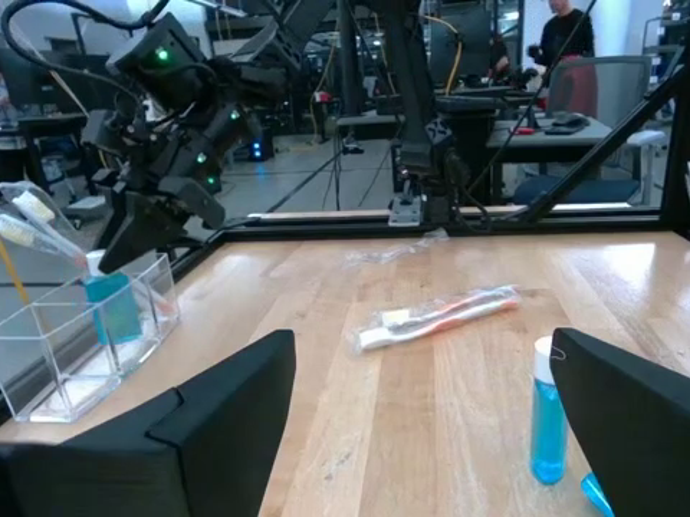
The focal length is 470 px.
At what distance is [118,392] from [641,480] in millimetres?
430

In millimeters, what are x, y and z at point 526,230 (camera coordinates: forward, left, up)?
(715, -287, 44)

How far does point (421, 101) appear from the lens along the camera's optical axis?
672 millimetres

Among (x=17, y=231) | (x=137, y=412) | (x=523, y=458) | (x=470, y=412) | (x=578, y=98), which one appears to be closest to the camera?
(x=137, y=412)

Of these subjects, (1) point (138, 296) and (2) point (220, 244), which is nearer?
(1) point (138, 296)

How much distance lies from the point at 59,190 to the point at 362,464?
491.0 centimetres

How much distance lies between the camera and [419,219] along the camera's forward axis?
0.760m

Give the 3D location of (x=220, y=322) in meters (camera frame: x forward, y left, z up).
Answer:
(0.526, 0.137, -0.071)

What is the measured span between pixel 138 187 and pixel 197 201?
2.53 inches

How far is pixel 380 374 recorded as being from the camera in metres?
0.403

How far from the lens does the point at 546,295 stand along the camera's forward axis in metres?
0.512

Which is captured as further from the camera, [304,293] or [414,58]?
[414,58]

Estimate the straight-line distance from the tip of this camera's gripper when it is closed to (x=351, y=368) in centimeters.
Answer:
31.9

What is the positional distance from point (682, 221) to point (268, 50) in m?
0.640

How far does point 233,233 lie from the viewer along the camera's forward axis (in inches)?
31.75

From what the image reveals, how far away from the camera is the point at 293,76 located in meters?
0.516

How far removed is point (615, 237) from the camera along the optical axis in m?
0.668

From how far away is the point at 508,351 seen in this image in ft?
1.366

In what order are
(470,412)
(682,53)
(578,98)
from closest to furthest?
(470,412)
(682,53)
(578,98)

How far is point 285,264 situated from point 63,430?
0.356 m

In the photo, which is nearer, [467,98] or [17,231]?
[17,231]

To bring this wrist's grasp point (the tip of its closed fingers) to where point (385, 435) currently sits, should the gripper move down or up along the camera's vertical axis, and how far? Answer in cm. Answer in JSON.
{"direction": "down", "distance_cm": 10.7}

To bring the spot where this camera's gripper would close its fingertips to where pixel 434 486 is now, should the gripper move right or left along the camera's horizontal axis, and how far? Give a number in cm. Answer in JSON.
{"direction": "right", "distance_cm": 3.8}

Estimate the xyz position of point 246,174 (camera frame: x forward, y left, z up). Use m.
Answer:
(4.740, 0.975, 0.839)

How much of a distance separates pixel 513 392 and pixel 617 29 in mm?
4816

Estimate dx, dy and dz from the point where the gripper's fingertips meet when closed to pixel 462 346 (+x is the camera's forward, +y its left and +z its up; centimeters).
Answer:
(32.4, -9.3, -6.3)

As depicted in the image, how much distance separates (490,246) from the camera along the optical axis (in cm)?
67.8
